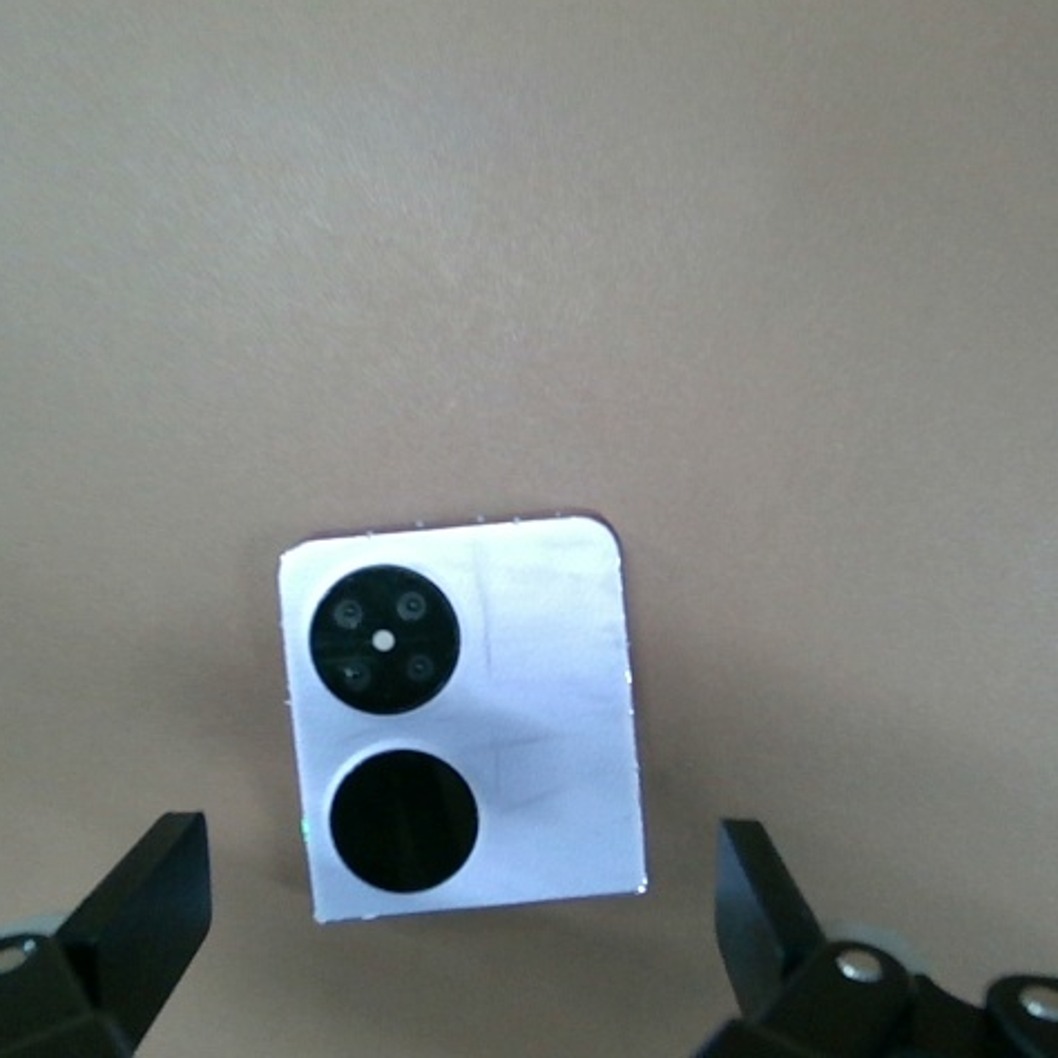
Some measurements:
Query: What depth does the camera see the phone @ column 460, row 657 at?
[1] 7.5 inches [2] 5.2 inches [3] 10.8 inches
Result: [1] 7.5 inches
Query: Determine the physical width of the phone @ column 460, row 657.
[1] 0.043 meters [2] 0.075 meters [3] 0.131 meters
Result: [2] 0.075 meters
